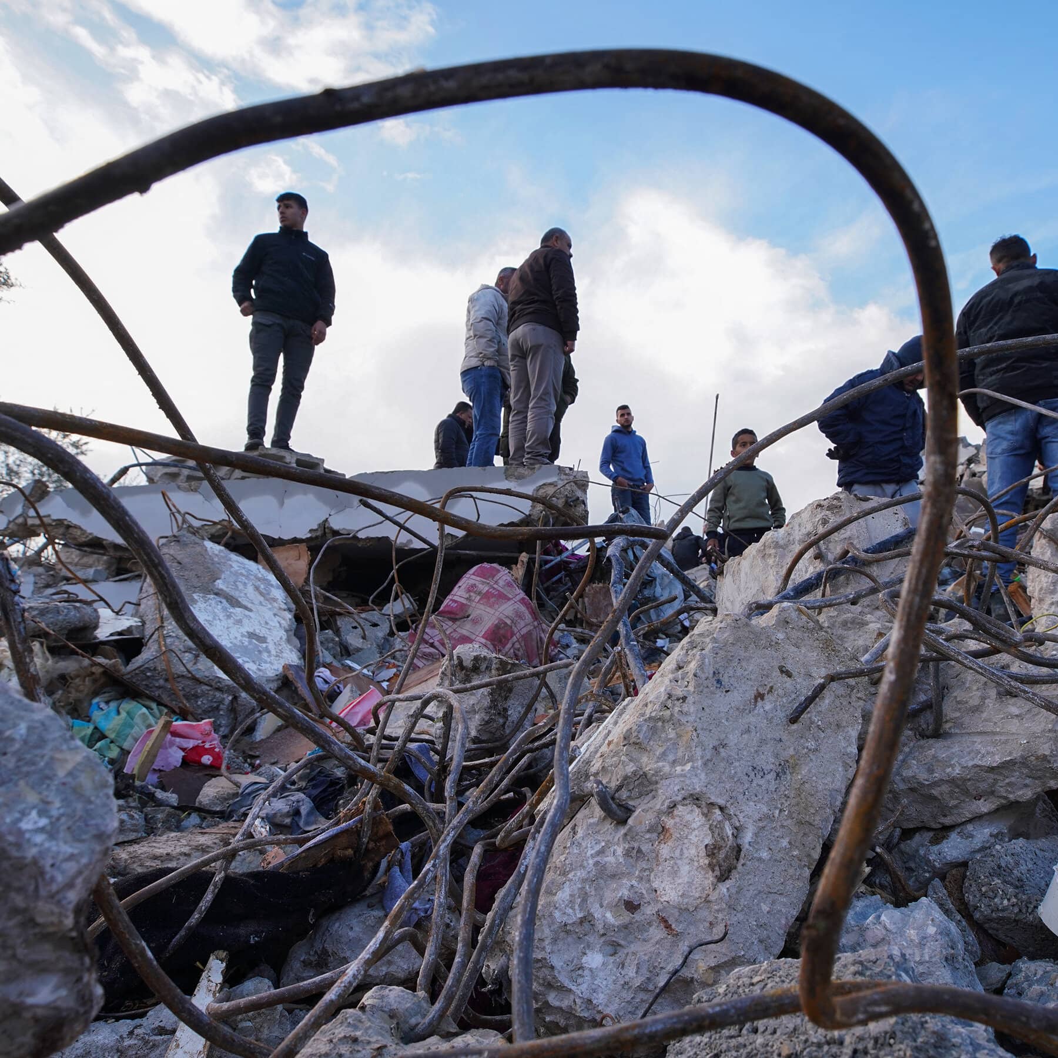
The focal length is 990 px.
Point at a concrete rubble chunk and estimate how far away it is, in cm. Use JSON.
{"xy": [694, 821], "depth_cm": 285.9}
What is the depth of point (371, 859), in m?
3.144
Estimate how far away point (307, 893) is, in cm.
305.0
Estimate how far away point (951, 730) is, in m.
3.244
